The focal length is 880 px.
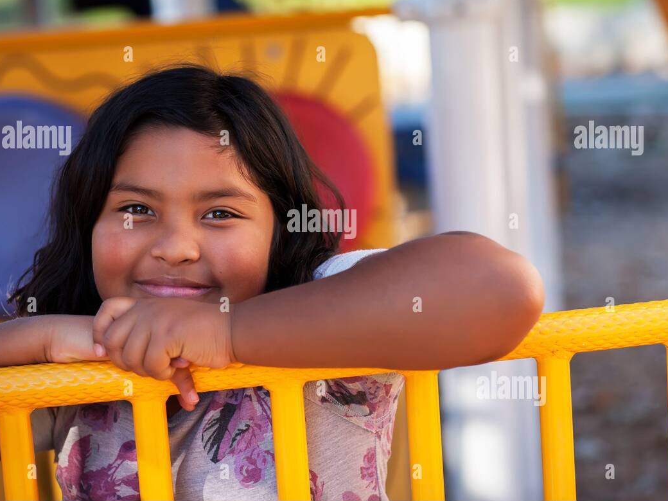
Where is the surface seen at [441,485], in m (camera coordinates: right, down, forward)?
(0.13, 0.28, 1.05)

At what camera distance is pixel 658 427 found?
3.82 m

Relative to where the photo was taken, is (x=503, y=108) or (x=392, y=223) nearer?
(x=503, y=108)

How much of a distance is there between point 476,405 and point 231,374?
1507mm

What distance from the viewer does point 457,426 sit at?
2.44 m

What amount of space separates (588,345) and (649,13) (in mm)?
15739

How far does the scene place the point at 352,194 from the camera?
2740 mm

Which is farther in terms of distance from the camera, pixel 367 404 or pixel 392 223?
pixel 392 223

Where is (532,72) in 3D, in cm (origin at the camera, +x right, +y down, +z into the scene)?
(67, -60, 301)

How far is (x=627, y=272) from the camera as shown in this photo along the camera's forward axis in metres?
6.49

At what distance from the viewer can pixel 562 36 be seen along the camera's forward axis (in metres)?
15.4

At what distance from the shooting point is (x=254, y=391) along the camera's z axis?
1.15 metres

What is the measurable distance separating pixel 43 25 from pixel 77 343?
818 cm

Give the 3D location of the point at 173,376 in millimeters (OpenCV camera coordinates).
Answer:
(-175, 137, 958)

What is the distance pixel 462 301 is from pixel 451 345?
51 millimetres

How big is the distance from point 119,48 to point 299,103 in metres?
0.64

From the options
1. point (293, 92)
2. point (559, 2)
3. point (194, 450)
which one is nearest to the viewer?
point (194, 450)

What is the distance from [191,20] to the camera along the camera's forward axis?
2.94 m

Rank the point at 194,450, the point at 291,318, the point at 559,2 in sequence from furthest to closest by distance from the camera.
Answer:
the point at 559,2 > the point at 194,450 > the point at 291,318

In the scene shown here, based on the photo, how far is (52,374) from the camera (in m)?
0.96

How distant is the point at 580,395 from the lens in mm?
4250

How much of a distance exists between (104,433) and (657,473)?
109 inches

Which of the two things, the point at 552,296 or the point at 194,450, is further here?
the point at 552,296
